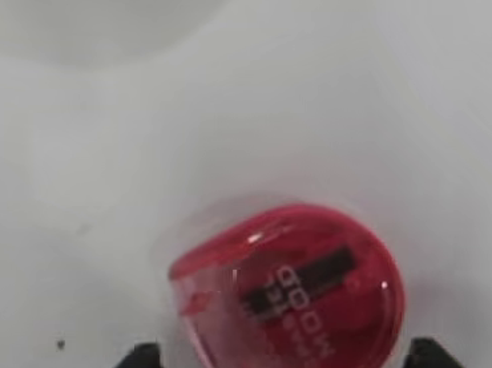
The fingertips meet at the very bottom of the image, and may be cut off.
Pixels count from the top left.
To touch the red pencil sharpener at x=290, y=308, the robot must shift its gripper 0 cm to the right, 1 cm up and 0 cm forward.
